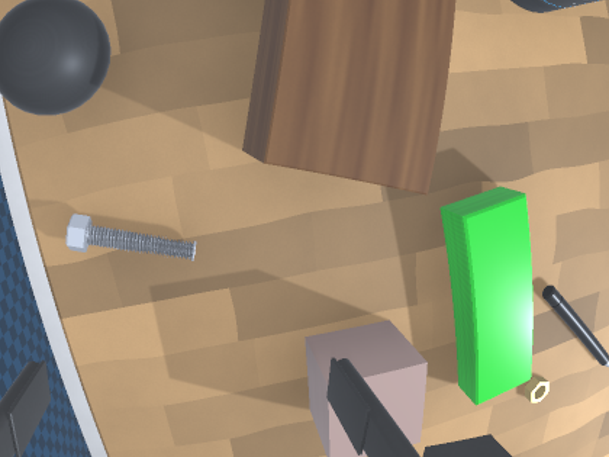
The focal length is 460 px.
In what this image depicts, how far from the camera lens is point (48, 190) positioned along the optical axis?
156 millimetres

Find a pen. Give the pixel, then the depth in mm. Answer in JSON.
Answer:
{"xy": [576, 324], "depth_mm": 222}

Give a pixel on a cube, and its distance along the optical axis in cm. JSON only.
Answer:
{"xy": [380, 370], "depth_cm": 16.3}

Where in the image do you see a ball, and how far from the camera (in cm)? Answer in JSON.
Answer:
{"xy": [50, 54], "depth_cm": 11.1}

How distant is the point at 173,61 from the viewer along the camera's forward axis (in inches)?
6.18

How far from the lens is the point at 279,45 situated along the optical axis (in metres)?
0.116

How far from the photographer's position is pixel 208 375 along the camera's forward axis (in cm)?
18.8

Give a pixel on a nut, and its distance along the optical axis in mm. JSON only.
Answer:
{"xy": [537, 389], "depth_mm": 236}

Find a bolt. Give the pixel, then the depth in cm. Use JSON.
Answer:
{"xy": [121, 238], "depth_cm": 15.8}

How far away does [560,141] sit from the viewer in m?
0.203

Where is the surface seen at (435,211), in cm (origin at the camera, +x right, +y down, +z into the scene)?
(5.7, -0.8, 19.4)

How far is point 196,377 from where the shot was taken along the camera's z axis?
18.7cm

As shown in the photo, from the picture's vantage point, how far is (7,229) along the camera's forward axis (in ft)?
2.426

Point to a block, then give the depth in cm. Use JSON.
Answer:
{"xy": [357, 38], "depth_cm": 11.5}

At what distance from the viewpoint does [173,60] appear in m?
0.157
